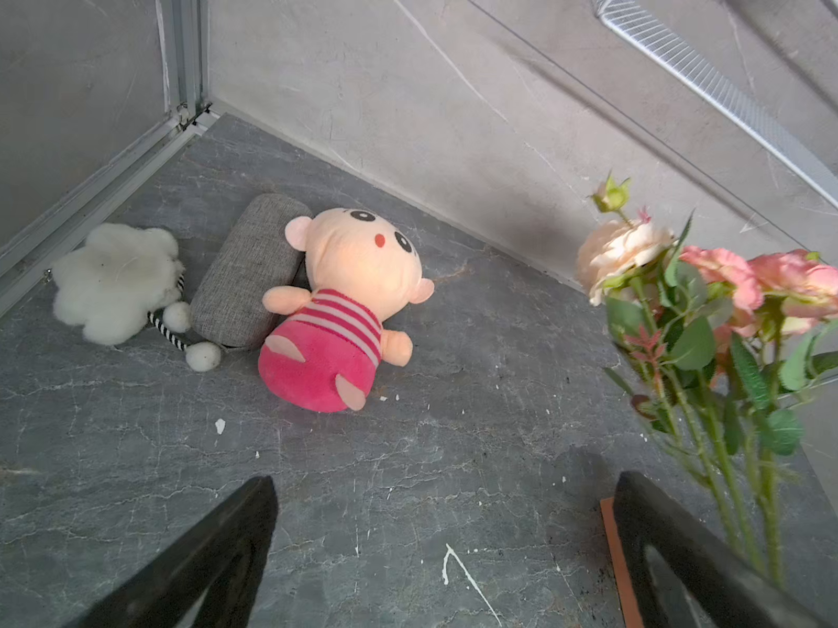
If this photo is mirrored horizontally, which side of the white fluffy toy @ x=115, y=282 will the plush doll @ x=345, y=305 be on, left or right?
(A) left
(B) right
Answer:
A
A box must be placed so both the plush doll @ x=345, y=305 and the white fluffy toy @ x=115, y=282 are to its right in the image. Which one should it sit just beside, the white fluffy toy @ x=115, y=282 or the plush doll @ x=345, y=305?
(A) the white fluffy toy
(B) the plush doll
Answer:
A
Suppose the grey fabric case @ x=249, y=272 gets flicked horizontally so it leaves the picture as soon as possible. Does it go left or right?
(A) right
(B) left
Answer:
B
